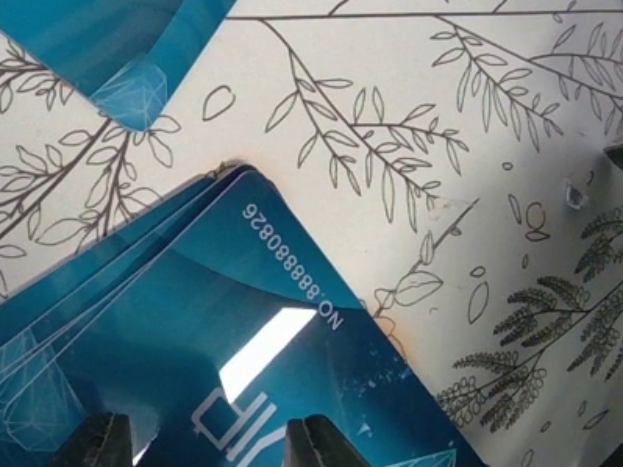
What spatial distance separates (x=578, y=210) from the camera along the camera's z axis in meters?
0.161

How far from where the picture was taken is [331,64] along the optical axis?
0.119 meters

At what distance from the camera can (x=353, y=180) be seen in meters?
0.124

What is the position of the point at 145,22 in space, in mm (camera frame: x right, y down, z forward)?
(-25, -32, 99)

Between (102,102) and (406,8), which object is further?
(406,8)

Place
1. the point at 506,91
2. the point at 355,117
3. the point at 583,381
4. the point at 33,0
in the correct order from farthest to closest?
the point at 583,381
the point at 506,91
the point at 355,117
the point at 33,0

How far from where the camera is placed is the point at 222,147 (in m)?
0.109

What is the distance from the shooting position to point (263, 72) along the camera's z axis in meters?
0.112

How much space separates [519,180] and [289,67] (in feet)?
0.198

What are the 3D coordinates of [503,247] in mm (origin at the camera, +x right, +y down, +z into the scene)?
(39, 3, 148)

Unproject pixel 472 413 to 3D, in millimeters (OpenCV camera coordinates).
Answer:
(32, 37, 148)

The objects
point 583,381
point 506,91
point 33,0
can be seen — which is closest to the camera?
point 33,0

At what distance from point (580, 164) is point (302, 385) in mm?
85

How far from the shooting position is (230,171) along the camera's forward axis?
110 mm

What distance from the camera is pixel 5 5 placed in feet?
0.284

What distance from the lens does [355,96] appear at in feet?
0.403

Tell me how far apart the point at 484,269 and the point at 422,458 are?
4.1 cm

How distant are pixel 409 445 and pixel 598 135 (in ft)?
0.274

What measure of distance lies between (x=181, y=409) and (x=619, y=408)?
0.120m

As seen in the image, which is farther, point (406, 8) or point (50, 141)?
point (406, 8)

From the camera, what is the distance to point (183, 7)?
0.102 metres

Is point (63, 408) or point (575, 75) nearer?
point (63, 408)

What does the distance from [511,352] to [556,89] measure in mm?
57
